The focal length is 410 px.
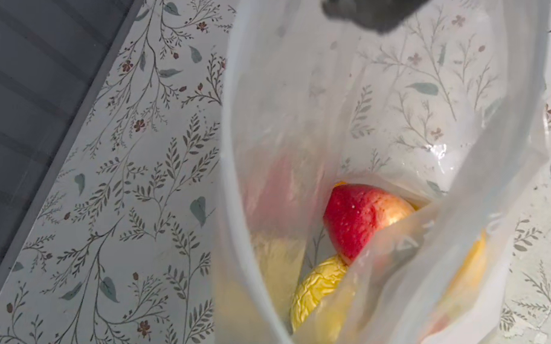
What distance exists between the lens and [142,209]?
483 mm

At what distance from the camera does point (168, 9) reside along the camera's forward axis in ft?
1.916

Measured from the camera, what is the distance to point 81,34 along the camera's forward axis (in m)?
0.591

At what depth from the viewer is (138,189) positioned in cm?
49.6

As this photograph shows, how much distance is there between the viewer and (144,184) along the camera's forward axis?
494 millimetres

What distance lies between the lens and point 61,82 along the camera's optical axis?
582 mm

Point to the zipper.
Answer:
(223,187)

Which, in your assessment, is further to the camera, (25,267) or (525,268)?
(25,267)

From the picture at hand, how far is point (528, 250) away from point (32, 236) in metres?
0.531

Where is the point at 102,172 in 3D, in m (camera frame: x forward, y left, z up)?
(0.524, 0.197, 0.000)

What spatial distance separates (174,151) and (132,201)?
6.8cm

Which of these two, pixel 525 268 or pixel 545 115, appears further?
pixel 545 115

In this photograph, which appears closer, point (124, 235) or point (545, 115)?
point (545, 115)

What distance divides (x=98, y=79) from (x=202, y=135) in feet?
0.628

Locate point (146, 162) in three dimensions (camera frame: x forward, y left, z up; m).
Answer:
(0.506, 0.143, 0.011)

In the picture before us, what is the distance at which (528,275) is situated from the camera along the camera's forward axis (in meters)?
0.310

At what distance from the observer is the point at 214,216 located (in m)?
0.446

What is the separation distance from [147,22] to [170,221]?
10.95 inches
